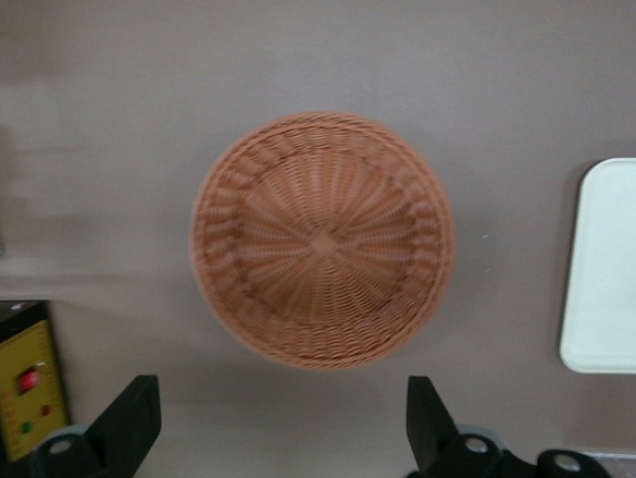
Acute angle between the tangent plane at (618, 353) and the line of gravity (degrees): 89
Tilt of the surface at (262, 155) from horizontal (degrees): 54
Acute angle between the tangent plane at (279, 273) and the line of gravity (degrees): 87
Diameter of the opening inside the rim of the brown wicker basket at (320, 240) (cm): 27.3
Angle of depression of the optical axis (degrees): 77
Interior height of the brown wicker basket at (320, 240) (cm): 4.7
